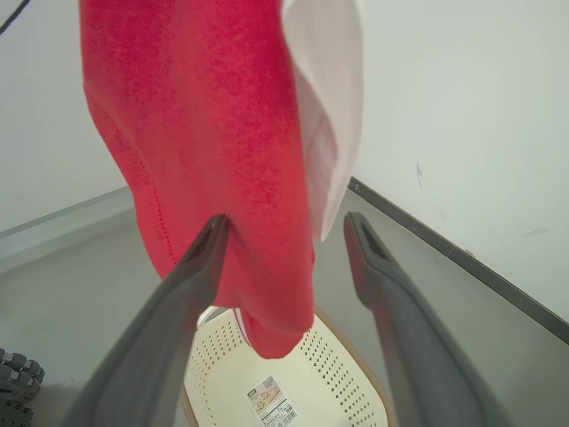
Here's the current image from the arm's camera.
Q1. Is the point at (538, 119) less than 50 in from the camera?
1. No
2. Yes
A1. 2

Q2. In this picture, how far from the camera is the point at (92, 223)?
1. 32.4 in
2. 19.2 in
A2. 1

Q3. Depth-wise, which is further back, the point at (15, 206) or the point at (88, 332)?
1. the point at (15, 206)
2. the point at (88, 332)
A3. 1

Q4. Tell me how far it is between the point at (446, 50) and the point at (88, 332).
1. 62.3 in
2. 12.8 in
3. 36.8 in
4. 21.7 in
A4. 3

